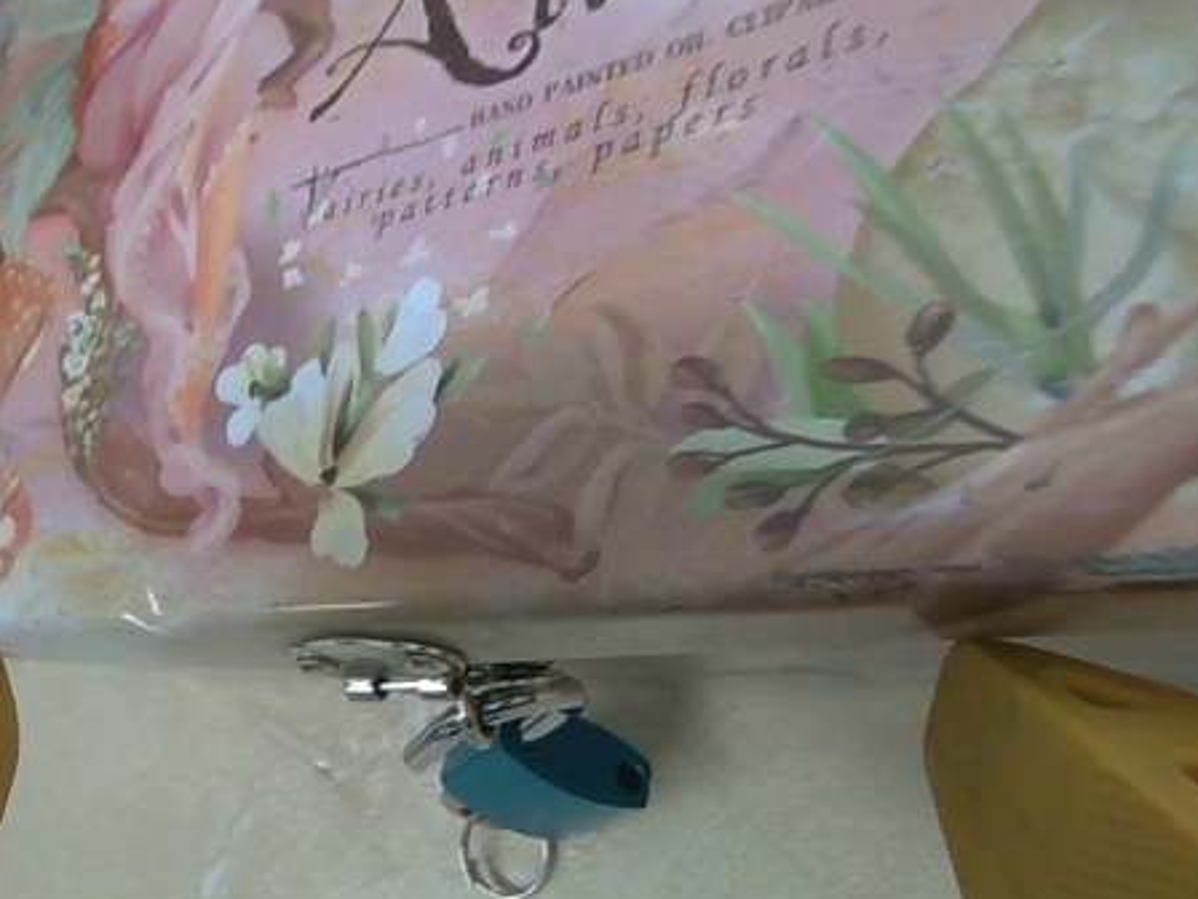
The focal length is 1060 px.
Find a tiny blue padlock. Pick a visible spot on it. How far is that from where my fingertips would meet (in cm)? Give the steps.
Where the fingertips would meet: pixel (469, 689), depth ≈ 9.4 cm
Tiny blue padlock: pixel (554, 785), depth ≈ 14.7 cm
Ahead = object depth − fingertip depth = 14.7 − 9.4 = 5.3 cm
Right of the fingertips ≈ 1.2 cm
Down from the fingertips ≈ 3.3 cm
Distance = √(ahead² + right² + down²) = √(5.3² + 1.2² + 3.3²) = 6.4 cm
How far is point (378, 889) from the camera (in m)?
0.189
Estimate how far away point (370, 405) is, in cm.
11.8
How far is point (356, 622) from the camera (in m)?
0.113
